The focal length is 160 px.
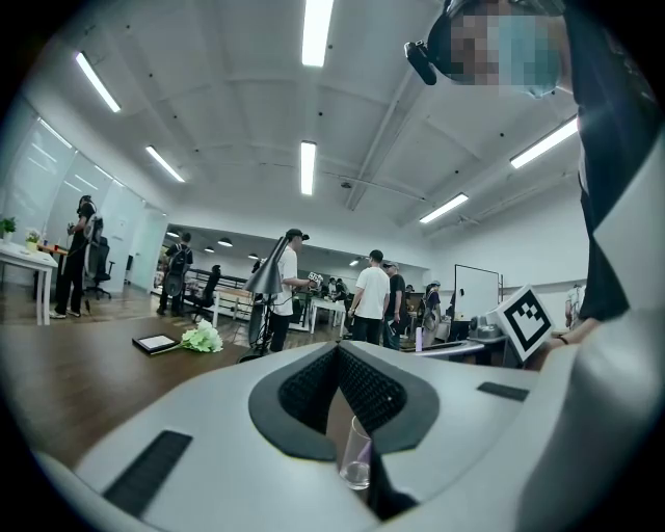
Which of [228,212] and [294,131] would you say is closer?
[294,131]

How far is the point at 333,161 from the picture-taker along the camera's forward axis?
2862mm

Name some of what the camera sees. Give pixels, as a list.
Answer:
- cup (355, 452)

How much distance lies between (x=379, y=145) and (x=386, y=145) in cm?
10.9

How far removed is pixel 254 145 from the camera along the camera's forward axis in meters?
2.589

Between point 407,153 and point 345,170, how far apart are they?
133.0cm

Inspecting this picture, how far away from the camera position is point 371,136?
214.7 cm

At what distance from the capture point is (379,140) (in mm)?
2180

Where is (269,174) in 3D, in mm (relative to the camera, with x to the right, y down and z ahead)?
(-1587, -2266, 3412)

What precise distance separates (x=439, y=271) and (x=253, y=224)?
5.374 meters

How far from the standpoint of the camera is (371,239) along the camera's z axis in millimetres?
4195

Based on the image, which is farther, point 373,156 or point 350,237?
point 350,237

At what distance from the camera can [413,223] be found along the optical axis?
4476 millimetres

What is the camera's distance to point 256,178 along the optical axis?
11.671 feet

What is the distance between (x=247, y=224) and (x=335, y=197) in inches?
95.34

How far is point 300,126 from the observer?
2146 mm

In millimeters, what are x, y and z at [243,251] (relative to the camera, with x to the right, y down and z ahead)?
(-3111, -458, 4979)
